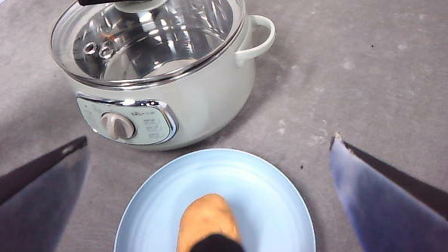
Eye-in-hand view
Swiping the lid away from the gripper: left or right, from the camera's view?
=> left
Which border of the frame, right or left, lies furthest from the lid?
=> right
